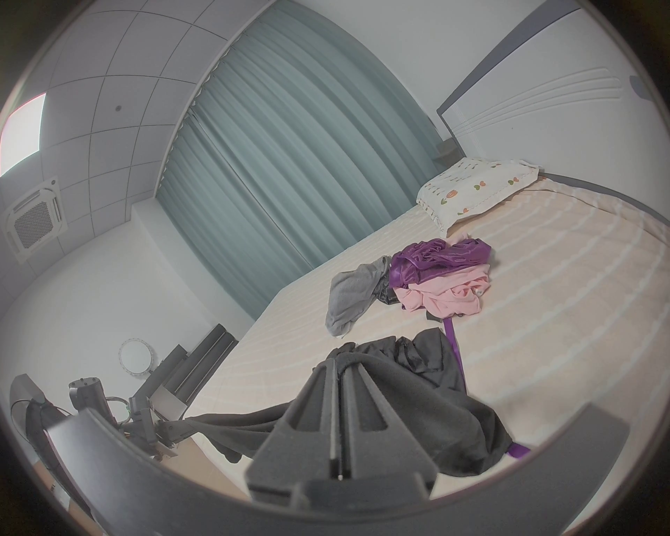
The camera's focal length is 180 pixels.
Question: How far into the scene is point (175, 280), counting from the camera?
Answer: Approximately 2.19 metres.

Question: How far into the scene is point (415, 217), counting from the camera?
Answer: Approximately 0.95 metres.

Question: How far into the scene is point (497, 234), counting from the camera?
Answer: Approximately 0.39 metres.

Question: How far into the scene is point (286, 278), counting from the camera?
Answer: Approximately 2.17 metres.

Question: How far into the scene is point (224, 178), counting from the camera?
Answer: Approximately 1.70 metres.

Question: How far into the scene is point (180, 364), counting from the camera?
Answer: Approximately 1.71 metres.

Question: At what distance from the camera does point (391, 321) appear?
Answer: Approximately 0.46 metres.

